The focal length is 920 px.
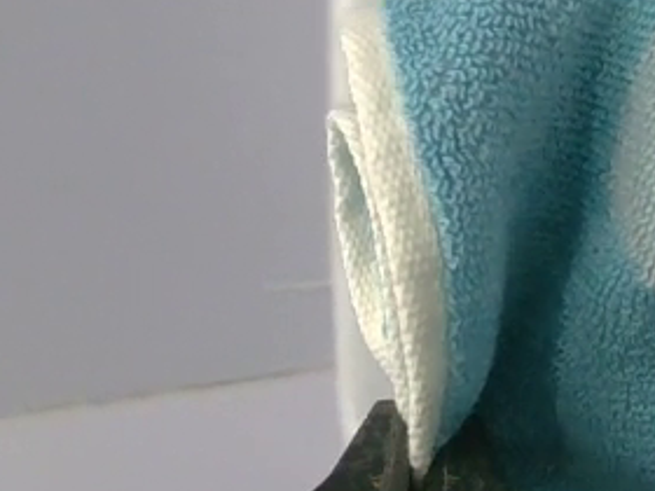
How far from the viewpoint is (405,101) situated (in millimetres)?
110

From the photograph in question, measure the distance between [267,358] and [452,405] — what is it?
26.6cm

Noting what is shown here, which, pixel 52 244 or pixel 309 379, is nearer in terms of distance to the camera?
pixel 52 244

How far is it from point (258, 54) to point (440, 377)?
0.736 feet

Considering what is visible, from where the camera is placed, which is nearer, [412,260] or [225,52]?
[412,260]

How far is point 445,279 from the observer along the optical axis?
0.107 metres

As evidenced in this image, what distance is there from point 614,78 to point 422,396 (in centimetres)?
4.8

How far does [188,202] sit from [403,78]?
0.763ft

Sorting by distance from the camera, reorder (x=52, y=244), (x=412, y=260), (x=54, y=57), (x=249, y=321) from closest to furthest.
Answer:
1. (x=412, y=260)
2. (x=54, y=57)
3. (x=52, y=244)
4. (x=249, y=321)

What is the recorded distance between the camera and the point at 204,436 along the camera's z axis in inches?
13.93

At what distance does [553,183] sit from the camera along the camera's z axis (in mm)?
118

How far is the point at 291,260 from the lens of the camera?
1.169ft

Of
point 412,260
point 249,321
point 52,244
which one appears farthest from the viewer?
point 249,321

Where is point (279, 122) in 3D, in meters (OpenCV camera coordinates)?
(-0.016, -0.042, 0.330)

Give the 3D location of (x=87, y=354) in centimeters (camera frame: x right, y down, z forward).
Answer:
(-8.9, 4.1, 35.8)

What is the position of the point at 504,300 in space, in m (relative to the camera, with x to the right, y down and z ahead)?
(0.024, 0.008, 0.124)

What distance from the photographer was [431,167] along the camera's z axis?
0.107 m

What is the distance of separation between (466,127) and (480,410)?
44 millimetres

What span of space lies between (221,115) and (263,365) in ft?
0.350

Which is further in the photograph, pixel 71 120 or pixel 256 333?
pixel 256 333

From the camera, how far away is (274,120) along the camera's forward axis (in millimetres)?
329

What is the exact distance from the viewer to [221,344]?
36.8 centimetres

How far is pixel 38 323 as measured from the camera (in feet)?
1.140
